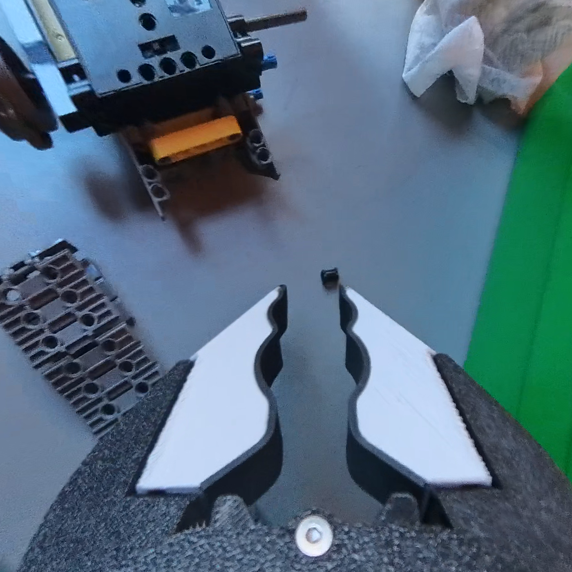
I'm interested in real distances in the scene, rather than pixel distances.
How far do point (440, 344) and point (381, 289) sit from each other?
44mm

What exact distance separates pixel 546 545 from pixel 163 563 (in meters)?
0.061

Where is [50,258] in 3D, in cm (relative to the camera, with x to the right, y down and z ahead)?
(-9.5, -0.9, 14.7)

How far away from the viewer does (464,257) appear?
18.3 centimetres

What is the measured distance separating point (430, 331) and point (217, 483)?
14.6 cm

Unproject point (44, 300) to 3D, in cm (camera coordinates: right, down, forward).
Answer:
(-9.8, 0.8, 14.6)

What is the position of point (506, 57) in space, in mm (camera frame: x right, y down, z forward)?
(125, -125, 191)

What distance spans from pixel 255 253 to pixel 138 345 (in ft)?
0.231

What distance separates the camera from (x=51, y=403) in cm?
15.2

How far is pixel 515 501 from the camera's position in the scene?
2.04 inches

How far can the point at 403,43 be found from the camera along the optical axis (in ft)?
0.690

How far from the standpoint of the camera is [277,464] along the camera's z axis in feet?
0.230

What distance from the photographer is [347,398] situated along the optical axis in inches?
6.34

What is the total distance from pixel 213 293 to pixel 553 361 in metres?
0.146

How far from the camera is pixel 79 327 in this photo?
0.147m

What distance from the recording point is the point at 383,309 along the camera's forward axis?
173mm

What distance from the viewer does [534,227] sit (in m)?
0.148
